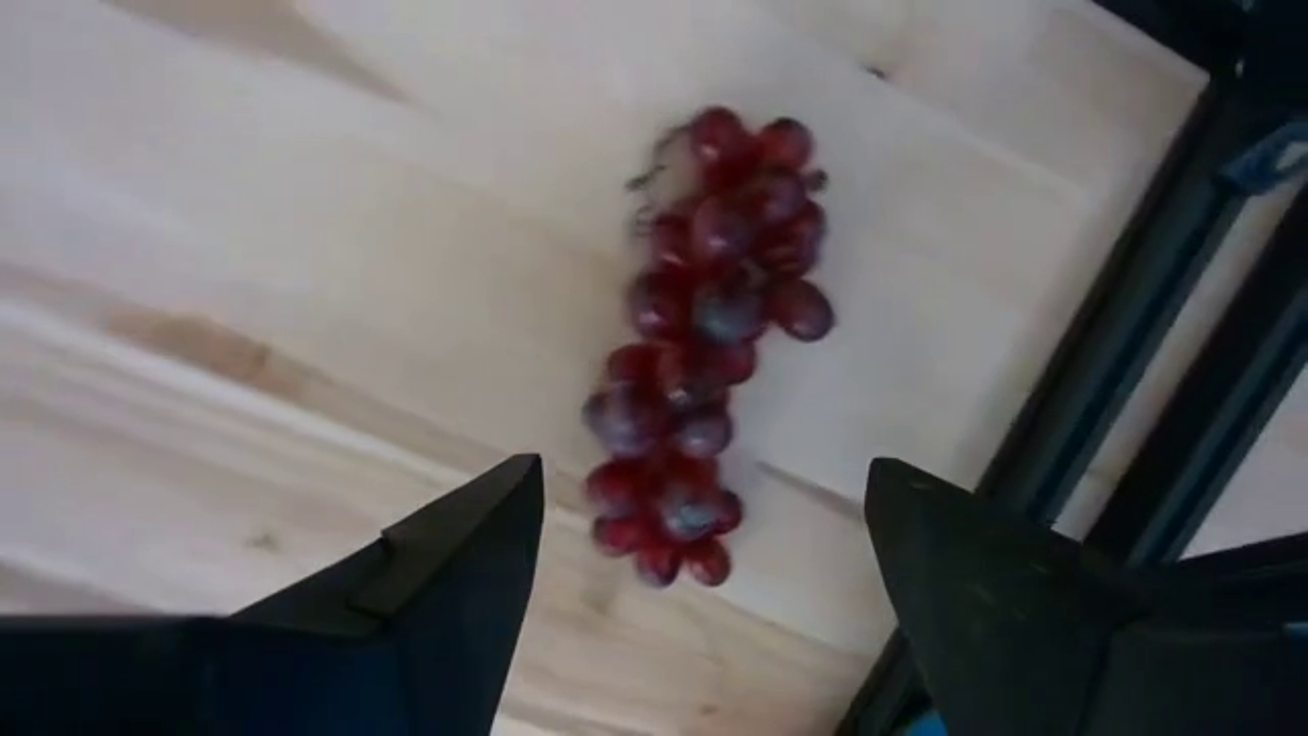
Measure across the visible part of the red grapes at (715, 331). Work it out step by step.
Real size ~ 14.3 cm
Opposite edges: (662, 585), (758, 129)
Size in pixels = sqrt((758 - 662)**2 + (585 - 129)**2) = 466 px
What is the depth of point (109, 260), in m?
0.199
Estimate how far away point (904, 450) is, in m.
0.243
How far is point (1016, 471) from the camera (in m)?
0.244
